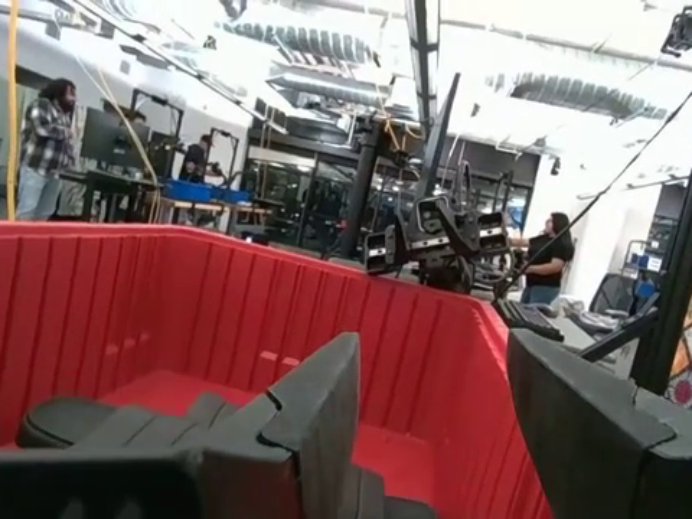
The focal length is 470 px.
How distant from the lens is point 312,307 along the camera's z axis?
2.066ft

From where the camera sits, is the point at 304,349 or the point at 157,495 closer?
the point at 157,495

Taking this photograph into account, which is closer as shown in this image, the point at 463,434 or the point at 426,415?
the point at 463,434

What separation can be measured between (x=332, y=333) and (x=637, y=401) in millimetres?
571

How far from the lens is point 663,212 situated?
184.03 inches

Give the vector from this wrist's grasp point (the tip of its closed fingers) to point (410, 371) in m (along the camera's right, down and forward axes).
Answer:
(0.066, 0.129, 0.508)

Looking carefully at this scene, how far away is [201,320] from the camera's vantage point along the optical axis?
0.65 meters

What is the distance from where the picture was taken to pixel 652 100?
3.84 meters

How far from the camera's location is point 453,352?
1.885 ft

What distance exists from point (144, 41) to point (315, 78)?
179.1cm

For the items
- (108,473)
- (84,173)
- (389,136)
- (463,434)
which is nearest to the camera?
(108,473)

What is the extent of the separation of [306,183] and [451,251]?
5003mm

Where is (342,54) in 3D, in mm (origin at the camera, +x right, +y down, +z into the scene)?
(-25, -1899, 4336)

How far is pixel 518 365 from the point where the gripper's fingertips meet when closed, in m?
0.02

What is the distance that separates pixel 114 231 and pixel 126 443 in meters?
0.29

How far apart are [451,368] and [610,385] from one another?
519 mm

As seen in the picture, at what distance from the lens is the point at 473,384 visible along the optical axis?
15.94 inches

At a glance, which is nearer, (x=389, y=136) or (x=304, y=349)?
(x=304, y=349)

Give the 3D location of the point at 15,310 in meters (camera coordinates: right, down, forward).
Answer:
(-0.274, 0.043, 0.410)

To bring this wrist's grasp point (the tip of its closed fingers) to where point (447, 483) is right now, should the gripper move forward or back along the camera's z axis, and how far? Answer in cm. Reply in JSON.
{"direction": "forward", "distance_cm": 29.8}

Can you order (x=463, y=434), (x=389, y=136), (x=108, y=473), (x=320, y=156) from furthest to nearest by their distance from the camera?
1. (x=320, y=156)
2. (x=389, y=136)
3. (x=463, y=434)
4. (x=108, y=473)

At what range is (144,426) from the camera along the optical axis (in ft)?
1.03

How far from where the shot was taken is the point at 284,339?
2.093 feet

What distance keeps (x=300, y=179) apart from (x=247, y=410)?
550.9 cm

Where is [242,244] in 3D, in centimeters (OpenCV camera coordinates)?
(-13.6, -2.0, 63.8)

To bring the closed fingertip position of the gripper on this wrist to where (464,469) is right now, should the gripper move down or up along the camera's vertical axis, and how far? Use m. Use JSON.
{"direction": "down", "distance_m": 0.141}

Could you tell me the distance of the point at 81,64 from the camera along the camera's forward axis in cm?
516.1
